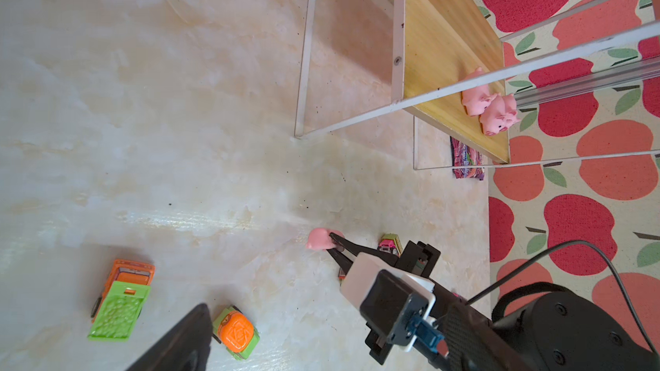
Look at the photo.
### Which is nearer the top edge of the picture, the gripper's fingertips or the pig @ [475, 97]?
The pig @ [475, 97] is nearer the top of the picture than the gripper's fingertips.

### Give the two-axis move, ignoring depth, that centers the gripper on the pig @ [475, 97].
16.9 centimeters to the right and 1.7 centimeters up in the end effector's frame.

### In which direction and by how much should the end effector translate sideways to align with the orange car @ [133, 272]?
15.2 centimeters to the left, roughly.

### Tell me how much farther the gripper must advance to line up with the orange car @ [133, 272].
Something like 8.9 centimeters.

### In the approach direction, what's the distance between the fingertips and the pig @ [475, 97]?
I'd say 23.6 centimeters.

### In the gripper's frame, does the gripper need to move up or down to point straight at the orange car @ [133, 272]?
To aim directly at the orange car @ [133, 272], the end effector must shift, in its own frame, down.

